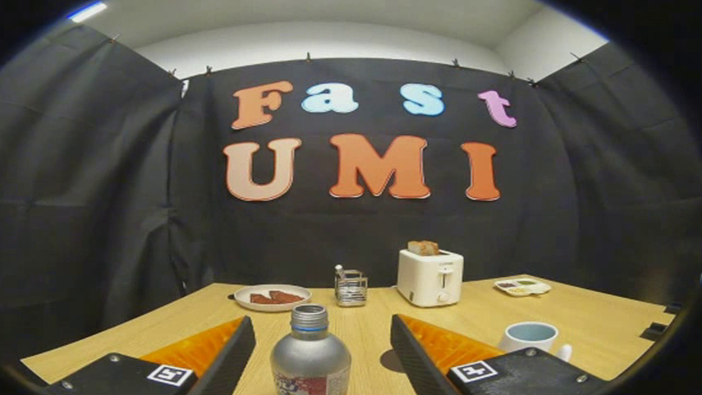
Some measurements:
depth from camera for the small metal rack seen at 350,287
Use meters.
0.610 m.
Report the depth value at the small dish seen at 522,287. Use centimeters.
62.3 cm.
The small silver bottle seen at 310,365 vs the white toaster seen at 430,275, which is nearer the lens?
The small silver bottle.
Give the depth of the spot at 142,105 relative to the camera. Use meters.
0.755 m.
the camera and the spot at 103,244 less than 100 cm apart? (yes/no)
Yes.
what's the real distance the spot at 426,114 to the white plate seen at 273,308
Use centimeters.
88.3 cm.
